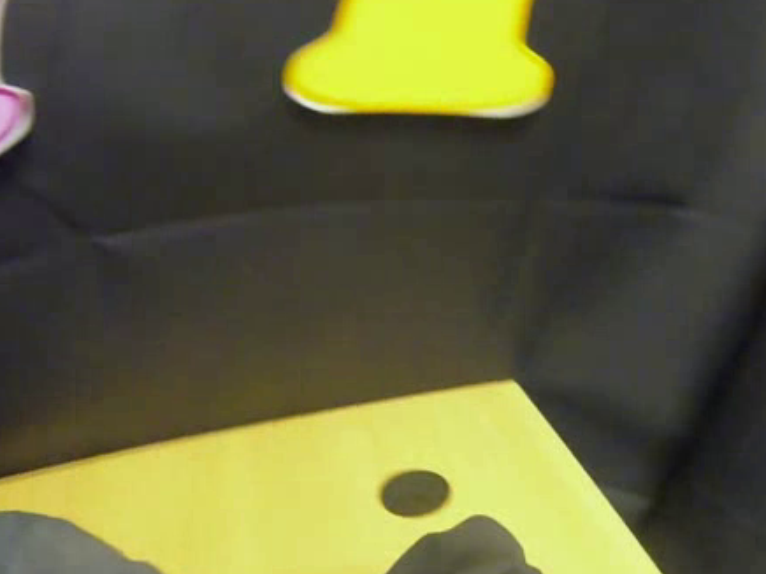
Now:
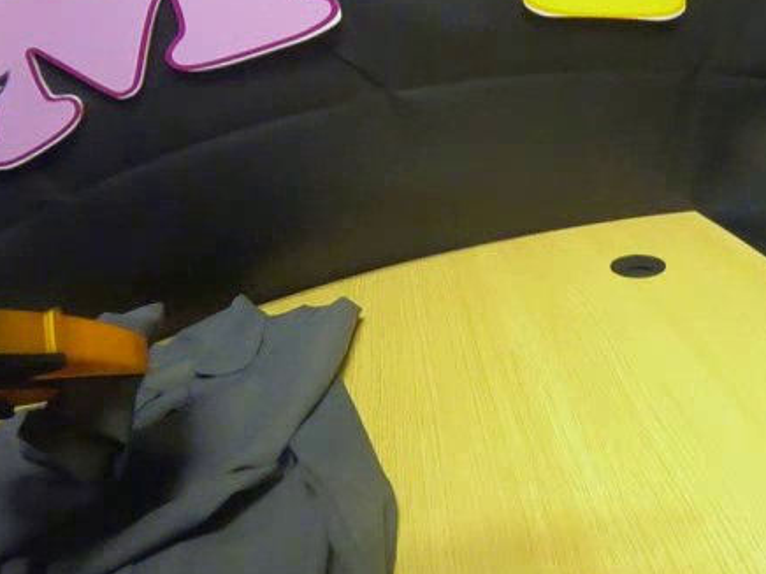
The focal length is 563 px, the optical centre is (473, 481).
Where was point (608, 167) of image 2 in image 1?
[400, 332]
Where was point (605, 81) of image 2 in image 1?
[403, 209]
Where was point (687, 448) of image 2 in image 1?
out of view
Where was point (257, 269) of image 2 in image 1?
out of view
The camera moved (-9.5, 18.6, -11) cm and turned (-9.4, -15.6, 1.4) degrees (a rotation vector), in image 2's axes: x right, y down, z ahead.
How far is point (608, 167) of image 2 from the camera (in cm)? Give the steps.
In image 1: (400, 332)
Lens distortion: too large to triangulate
Estimated depth ≈ 51.6 cm
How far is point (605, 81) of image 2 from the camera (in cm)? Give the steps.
In image 1: (403, 209)
Lens distortion: too large to triangulate
Estimated depth ≈ 41.1 cm
